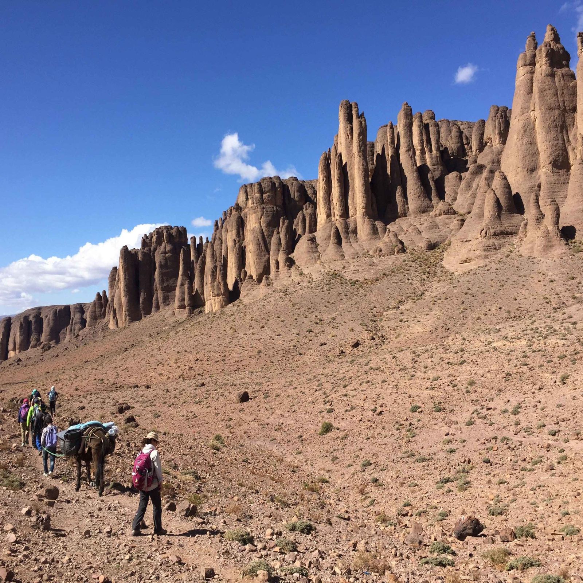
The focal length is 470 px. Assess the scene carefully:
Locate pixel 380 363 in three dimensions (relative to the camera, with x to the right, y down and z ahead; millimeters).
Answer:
(6743, 5447, 35531)

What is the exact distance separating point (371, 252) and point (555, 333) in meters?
33.9

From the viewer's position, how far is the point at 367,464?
68.9 ft

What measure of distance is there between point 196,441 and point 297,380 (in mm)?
13008

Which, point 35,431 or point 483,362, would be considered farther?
point 483,362

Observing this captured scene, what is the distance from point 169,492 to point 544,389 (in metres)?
18.0

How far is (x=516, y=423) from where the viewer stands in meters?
20.2

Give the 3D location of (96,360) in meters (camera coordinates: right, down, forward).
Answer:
(-29.46, 10.48, 70.88)

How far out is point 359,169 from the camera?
67.0 meters

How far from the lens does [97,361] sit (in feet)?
228

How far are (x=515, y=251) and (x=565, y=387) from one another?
29.7 m

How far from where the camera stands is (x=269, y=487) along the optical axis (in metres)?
18.3

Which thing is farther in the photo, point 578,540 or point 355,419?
point 355,419

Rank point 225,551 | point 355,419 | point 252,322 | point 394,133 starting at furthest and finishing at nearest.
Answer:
point 394,133 → point 252,322 → point 355,419 → point 225,551

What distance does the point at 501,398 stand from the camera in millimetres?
23422

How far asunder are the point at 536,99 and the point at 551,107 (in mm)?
2107

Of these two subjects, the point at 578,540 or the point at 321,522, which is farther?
the point at 321,522

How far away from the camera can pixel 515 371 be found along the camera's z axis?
2589 cm

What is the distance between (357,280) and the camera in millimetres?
57812

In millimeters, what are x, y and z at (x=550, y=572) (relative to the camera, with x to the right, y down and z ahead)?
(5812, 6320, 10555)

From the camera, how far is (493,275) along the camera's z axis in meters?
46.2

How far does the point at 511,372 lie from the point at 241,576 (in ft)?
69.0

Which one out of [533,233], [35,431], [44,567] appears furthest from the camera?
[533,233]
